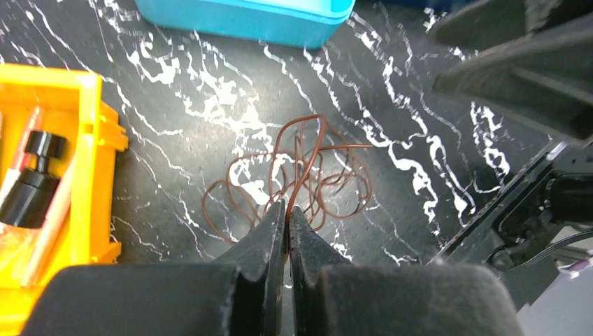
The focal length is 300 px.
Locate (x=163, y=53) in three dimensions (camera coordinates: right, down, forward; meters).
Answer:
(-0.114, -0.105, 0.270)

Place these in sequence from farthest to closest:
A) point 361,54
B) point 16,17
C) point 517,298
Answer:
1. point 517,298
2. point 361,54
3. point 16,17

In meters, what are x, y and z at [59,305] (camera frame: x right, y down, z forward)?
(-0.024, 0.014, 0.031)

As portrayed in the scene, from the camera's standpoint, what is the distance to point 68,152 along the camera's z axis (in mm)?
243

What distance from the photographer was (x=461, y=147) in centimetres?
35.1

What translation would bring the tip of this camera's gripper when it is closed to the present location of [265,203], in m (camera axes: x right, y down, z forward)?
(-0.022, 0.013, 0.140)

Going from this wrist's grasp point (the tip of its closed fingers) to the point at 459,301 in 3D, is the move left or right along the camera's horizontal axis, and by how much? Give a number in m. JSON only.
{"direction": "right", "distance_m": 0.020}

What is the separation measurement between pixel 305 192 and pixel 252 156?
6.3 centimetres

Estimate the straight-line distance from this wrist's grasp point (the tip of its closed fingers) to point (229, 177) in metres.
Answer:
0.14

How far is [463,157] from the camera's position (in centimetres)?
35.2

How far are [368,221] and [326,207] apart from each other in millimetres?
50

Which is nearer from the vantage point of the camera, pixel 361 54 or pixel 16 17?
pixel 16 17

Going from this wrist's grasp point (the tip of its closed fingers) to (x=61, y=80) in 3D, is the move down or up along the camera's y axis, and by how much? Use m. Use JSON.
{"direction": "up", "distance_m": 0.072}

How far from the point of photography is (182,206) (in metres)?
0.27

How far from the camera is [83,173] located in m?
0.18

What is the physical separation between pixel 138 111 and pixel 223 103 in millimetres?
74

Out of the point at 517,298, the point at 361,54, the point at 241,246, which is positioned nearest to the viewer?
the point at 241,246

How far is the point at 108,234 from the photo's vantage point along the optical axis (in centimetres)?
24.6

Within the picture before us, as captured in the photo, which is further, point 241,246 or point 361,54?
point 361,54

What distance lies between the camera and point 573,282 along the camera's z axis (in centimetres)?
39.0

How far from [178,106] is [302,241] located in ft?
0.73

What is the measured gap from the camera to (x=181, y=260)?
0.881 feet

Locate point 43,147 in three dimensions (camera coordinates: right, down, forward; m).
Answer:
(-0.186, -0.018, 0.223)

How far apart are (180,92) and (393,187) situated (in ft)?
0.77

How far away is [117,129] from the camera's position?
0.725 ft

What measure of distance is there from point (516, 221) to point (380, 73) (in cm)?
24.6

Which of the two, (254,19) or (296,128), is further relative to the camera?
(296,128)
